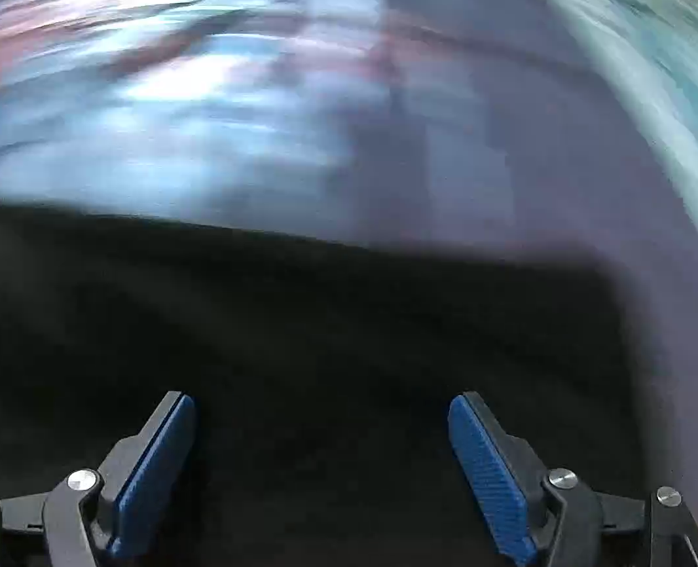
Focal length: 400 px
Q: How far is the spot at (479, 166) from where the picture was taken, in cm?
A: About 15.5 centimetres
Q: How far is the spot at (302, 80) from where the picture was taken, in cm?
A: About 17.0 centimetres
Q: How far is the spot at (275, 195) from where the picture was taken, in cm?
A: About 13.4 centimetres
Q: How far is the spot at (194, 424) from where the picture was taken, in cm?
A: About 10.1 centimetres
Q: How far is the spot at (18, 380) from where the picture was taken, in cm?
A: About 9.5 centimetres
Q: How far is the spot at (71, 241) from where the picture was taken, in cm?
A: About 11.6 centimetres
